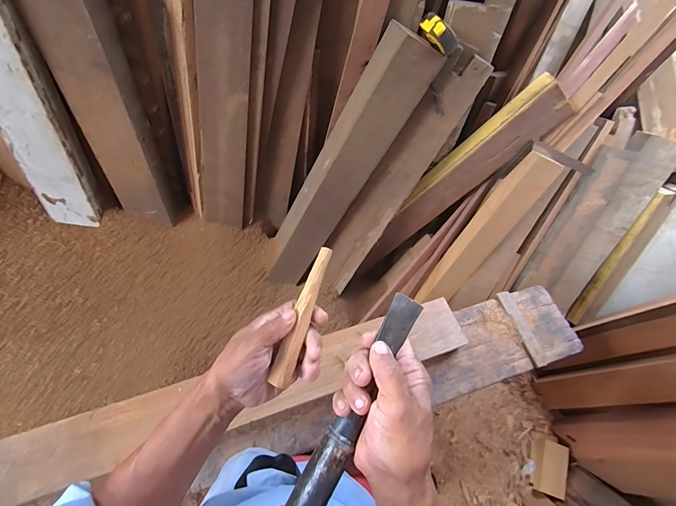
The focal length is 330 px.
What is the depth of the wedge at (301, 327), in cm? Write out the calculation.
Edges: (325, 246), (277, 388)
Actual span ≈ 17.1 cm
Span in the image = sqrt((325 - 277)^2 + (388 - 246)^2) = 150 px
Distance = focal length * actual span / span in the image = 330 * 17.1 / 150 = 37.6 cm
